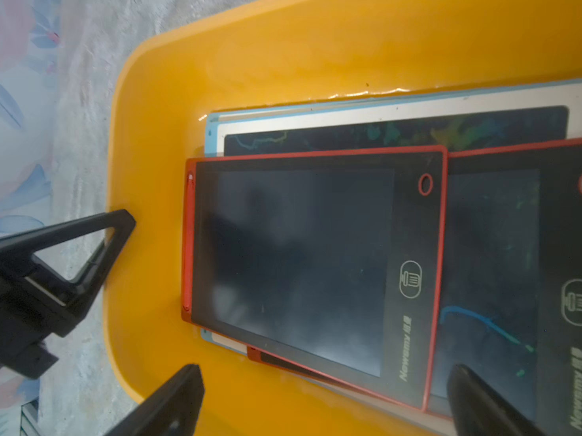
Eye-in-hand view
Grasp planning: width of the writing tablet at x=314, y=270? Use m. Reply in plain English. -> The estimated width of the writing tablet at x=314, y=270 is 0.143 m.
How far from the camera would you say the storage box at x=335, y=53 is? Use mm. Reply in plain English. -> The storage box at x=335, y=53 sits 153 mm from the camera.
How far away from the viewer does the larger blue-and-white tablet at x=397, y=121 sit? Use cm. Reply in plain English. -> From the lens, the larger blue-and-white tablet at x=397, y=121 is about 15.8 cm away.
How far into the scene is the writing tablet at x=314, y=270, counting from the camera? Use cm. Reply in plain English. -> The writing tablet at x=314, y=270 lies at roughly 18.1 cm from the camera.
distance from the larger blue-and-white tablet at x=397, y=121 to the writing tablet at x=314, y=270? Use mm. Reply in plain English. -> The direct distance between the larger blue-and-white tablet at x=397, y=121 and the writing tablet at x=314, y=270 works out to 102 mm.
